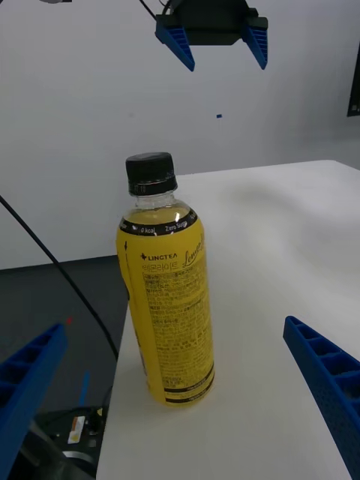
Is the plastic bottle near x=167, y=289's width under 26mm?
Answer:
No.
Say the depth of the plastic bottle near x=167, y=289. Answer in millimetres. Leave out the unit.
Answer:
194
